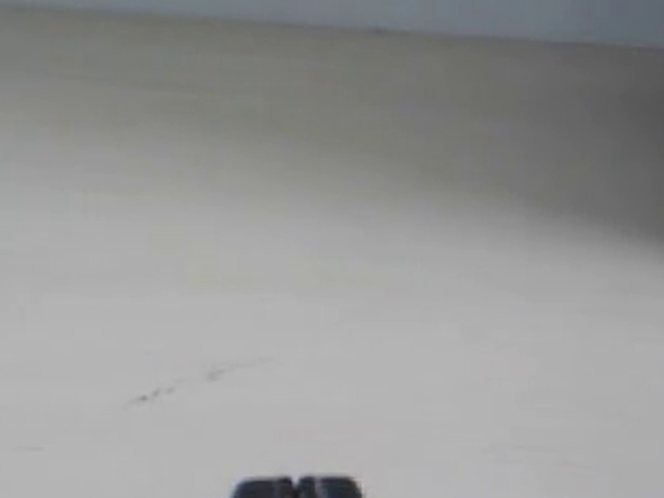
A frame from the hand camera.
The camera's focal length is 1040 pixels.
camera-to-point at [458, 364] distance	41.0 cm
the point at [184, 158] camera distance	51.9 cm
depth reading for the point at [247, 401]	38.0 cm
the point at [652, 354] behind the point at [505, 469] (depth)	6.3 cm
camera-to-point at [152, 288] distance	43.0 cm
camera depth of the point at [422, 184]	52.5 cm
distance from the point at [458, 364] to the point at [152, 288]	12.9 cm
